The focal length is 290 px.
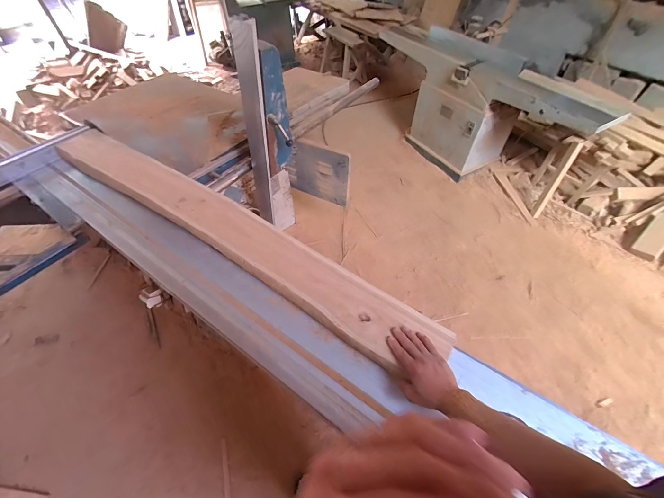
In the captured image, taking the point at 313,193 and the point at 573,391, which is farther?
the point at 313,193

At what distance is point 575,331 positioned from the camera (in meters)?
1.45

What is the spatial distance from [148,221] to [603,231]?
2260 mm

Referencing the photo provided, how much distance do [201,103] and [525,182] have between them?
2116 millimetres

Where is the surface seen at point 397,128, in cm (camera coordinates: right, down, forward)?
(59.2, -109.1, 264.1)

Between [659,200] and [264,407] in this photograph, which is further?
[659,200]

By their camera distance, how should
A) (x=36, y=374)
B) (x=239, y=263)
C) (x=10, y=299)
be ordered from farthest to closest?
(x=10, y=299) > (x=36, y=374) > (x=239, y=263)

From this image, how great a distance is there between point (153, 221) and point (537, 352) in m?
1.76

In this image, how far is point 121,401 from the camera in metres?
1.42

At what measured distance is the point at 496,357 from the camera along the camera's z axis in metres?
1.47

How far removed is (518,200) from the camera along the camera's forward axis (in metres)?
1.97

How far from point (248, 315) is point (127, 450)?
1.10 metres

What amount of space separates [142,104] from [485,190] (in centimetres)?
219.0

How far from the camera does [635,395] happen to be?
1.29 meters

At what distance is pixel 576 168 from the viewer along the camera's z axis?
1.69m

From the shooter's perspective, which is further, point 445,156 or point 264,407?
point 445,156

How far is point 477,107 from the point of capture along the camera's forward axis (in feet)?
5.79

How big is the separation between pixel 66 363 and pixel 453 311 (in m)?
2.11

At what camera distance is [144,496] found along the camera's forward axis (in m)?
1.18

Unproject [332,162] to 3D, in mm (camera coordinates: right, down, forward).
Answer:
(1, -464, 1560)

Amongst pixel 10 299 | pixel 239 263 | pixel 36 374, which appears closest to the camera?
pixel 239 263

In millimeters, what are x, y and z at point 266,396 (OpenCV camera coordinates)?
(-320, 728, 1429)

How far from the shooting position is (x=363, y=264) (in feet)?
6.25
